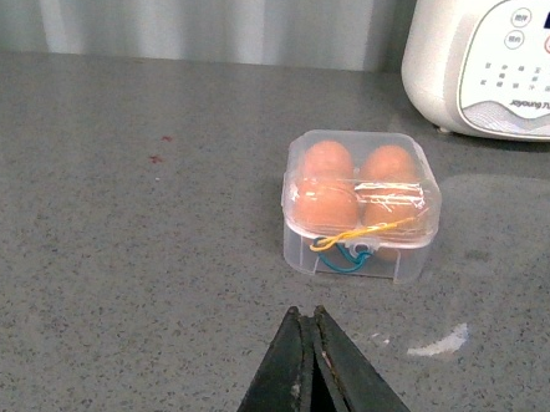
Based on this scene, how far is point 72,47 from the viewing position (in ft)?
2.425

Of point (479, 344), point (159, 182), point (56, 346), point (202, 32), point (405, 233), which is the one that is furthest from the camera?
point (202, 32)

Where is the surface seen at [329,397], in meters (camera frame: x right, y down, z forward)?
(0.008, 0.029, 0.073)

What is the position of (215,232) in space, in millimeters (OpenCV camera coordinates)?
(-44, 19, 364)

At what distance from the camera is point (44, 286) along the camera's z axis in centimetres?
30.0

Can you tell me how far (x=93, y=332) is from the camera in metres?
0.272

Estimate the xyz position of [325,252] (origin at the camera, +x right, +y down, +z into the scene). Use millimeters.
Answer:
(32, 30, 321)

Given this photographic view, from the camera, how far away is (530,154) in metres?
0.523

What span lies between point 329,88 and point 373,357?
1.537ft

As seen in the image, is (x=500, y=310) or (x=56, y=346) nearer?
(x=56, y=346)

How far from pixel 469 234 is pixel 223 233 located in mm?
190

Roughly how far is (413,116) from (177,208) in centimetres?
33.7

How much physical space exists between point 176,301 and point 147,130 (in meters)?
0.267

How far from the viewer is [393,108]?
0.618 metres

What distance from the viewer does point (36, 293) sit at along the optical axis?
0.968ft

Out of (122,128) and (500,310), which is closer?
(500,310)

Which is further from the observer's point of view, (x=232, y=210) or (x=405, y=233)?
(x=232, y=210)

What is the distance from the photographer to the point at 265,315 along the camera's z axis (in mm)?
294

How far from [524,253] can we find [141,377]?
0.939ft

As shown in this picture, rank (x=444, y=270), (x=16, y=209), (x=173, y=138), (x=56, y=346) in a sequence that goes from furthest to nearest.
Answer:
(x=173, y=138) > (x=16, y=209) > (x=444, y=270) > (x=56, y=346)

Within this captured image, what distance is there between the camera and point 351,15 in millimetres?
721

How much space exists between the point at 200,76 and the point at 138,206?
1.146 ft

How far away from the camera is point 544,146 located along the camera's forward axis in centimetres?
54.8
